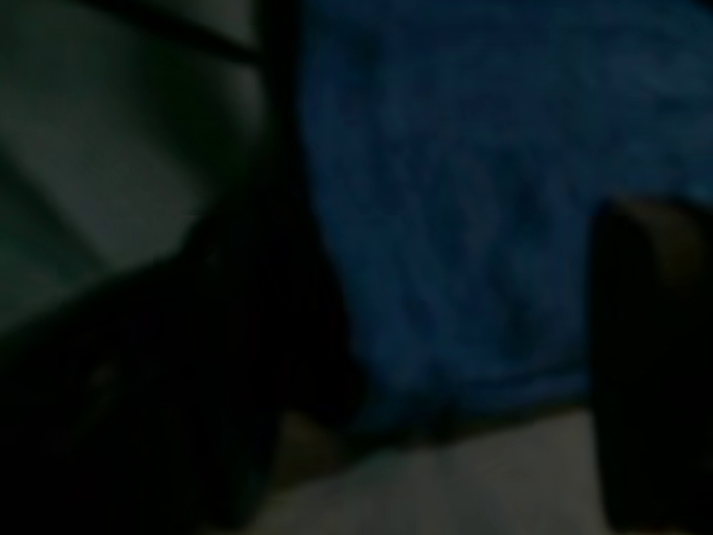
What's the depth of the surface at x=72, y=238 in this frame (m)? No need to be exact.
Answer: 0.11
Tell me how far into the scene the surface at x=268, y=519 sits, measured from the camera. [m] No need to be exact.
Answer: 0.12
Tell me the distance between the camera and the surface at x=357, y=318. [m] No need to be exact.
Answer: 0.13
